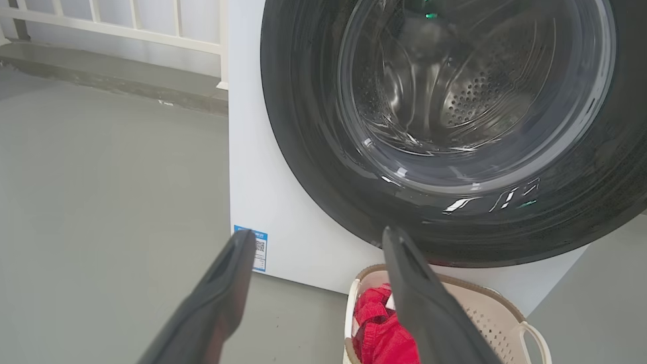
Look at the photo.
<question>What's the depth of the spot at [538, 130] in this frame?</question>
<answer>45.1 centimeters</answer>
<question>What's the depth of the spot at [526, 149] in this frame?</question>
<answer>46.3 centimeters</answer>
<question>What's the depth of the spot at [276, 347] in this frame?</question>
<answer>53.5 centimeters</answer>
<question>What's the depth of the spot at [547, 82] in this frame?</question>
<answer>42.7 centimeters</answer>
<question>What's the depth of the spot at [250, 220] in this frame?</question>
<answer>59.8 centimeters</answer>
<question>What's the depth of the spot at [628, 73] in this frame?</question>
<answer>37.4 centimeters</answer>
